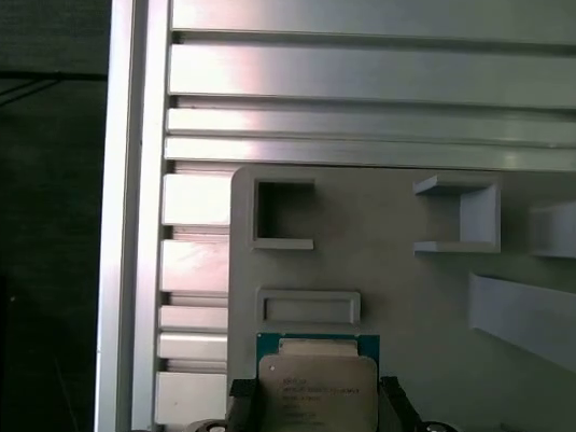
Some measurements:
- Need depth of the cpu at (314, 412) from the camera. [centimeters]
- Around 14.9 centimeters.
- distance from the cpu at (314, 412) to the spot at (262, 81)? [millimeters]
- Around 191 millimeters.
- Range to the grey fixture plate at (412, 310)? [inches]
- Around 9.7 inches.
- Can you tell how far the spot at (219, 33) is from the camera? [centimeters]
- Around 26.7 centimeters.
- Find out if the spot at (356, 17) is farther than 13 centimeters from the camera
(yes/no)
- Yes.
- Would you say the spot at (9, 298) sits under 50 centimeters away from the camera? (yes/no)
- No.
